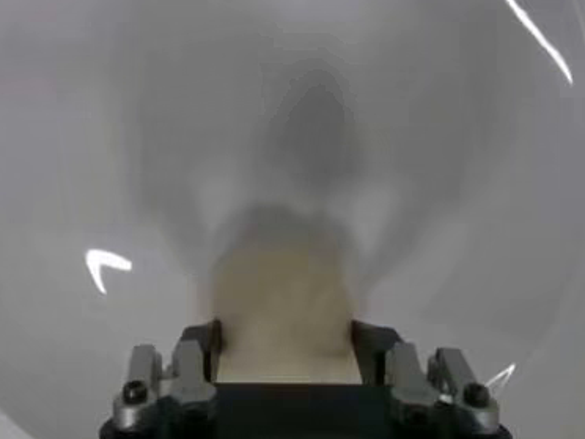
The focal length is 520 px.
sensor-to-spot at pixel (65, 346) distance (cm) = 23
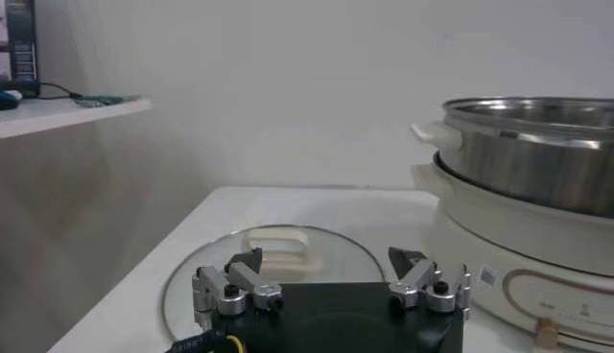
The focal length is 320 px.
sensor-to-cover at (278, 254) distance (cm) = 40
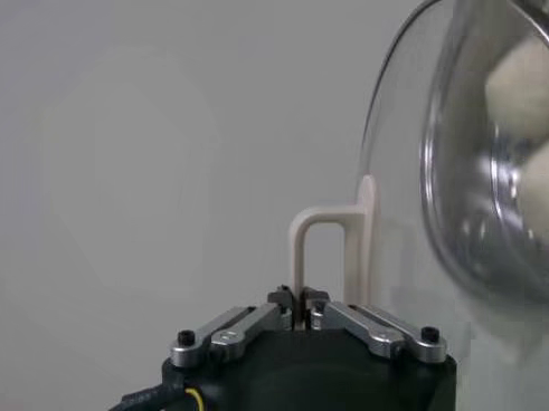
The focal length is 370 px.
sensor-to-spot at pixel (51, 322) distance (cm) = 59
